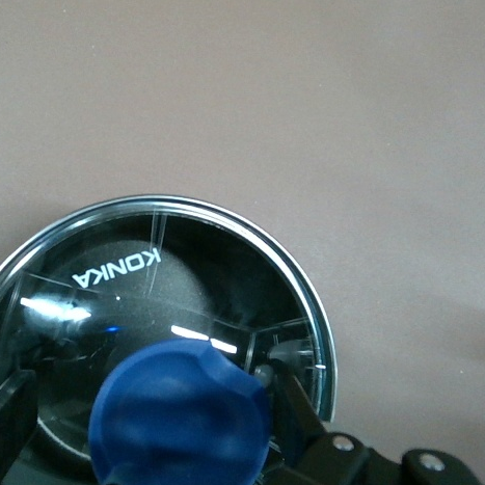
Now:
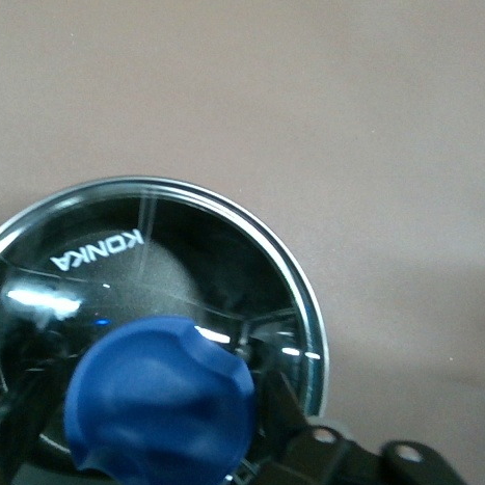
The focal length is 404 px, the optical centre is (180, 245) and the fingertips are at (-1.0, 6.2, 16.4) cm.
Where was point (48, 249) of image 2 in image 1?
[66, 259]
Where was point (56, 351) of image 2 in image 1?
[71, 357]
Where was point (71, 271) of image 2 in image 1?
[90, 287]
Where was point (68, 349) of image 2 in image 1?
[80, 353]
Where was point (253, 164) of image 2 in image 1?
[269, 176]
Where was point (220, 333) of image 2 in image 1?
[228, 344]
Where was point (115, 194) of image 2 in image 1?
[134, 212]
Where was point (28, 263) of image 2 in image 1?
[47, 271]
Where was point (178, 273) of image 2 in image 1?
[195, 286]
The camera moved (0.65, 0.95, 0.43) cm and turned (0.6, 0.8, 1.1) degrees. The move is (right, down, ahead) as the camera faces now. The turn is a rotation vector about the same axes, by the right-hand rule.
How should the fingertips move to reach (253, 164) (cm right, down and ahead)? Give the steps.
In image 1: (269, 176)
Lens distortion: small
With the camera's turn undone = (269, 176) rotated by (-0.6, -0.8, -1.1) degrees = (262, 179)
Parallax in y = 179 - 164 = 15 px
Pixels from centre = 179 - 245 = -66 px
Depth = (focal length * move down - pixels from centre * move ahead) / parallax = (404 * 0.95 - (-66) * 0.43) / 15 = (383.8 - (-28.38)) / 15 = 412.18 / 15 = 27.5 cm
Right of the camera = (x - centre x) * depth / focal length = (253 - 180) * 27.5 / 404 = 5.0 cm
Down from the camera = (y - centre y) * depth / focal length = (164 - 245) * 27.5 / 404 = -5.5 cm
Offset = (right, down, depth) - fingertips = (5.0, -5.5, 27.5) - (-1.0, 6.2, 16.4) = (6.0, -11.7, 11.1) cm
Is that point where the fingertips would close? no
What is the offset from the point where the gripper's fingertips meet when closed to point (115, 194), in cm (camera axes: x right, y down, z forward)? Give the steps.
In image 1: (134, 212)
Lens distortion: small
With the camera's turn undone = (134, 212) rotated by (-0.6, -0.8, -1.1) degrees = (128, 217)
Parallax in y = 217 - 194 = 23 px
Pixels from centre = 217 - 245 = -28 px
Depth = (focal length * move down - pixels from centre * move ahead) / parallax = (404 * 0.95 - (-28) * 0.43) / 23 = (383.8 - (-12.04)) / 23 = 395.84 / 23 = 17.2 cm
Right of the camera = (x - centre x) * depth / focal length = (115 - 180) * 17.2 / 404 = -2.8 cm
Down from the camera = (y - centre y) * depth / focal length = (194 - 245) * 17.2 / 404 = -2.2 cm
Offset = (right, down, depth) - fingertips = (-2.8, -2.2, 17.2) - (-1.0, 6.2, 16.4) = (-1.8, -8.4, 0.8) cm
Is that point where the fingertips would close? no
